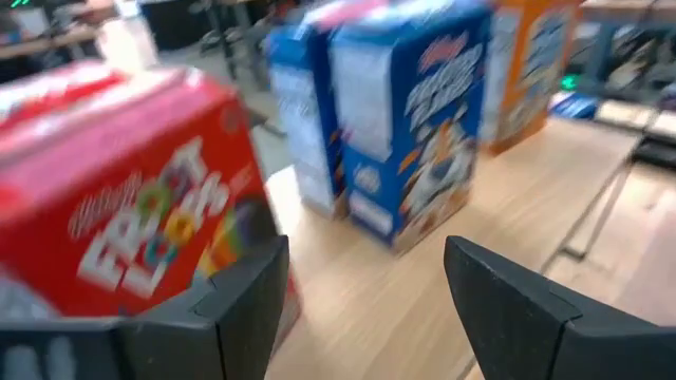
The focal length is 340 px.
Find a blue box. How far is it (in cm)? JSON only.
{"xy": [407, 53], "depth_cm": 13.7}
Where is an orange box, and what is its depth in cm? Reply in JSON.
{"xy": [533, 22], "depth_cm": 21.5}
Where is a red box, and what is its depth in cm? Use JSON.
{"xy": [134, 201], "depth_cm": 9.5}
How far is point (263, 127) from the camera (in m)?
2.713
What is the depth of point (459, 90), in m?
0.170
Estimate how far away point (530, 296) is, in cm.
6.7
